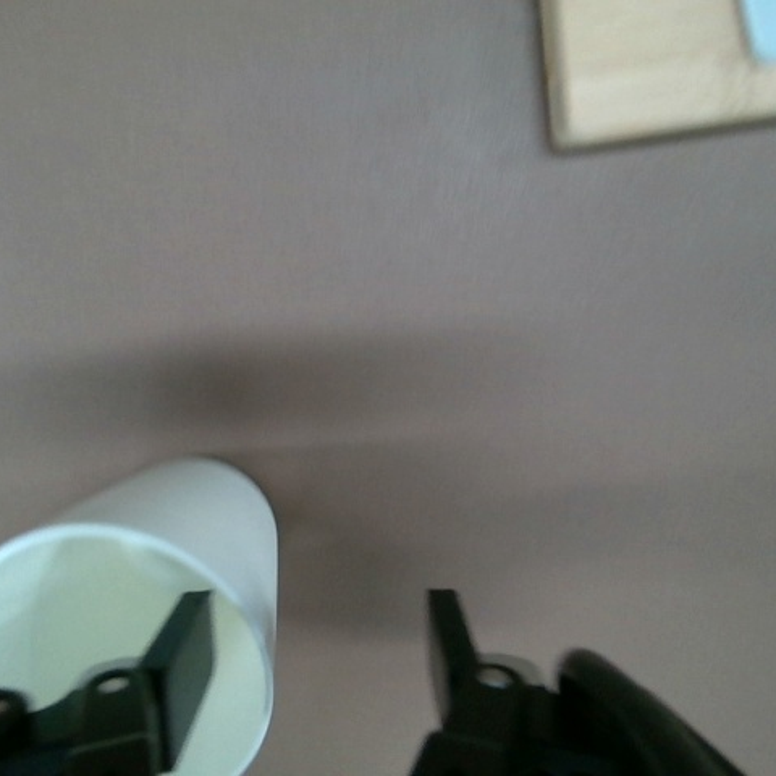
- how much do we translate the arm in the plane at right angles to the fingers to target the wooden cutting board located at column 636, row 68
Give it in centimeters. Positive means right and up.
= [9.1, 14.9]
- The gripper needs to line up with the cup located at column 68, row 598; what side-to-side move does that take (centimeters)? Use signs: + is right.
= -7.5
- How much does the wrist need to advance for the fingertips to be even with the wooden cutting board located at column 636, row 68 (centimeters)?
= 2.9
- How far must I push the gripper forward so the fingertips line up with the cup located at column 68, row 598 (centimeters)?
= 2.4
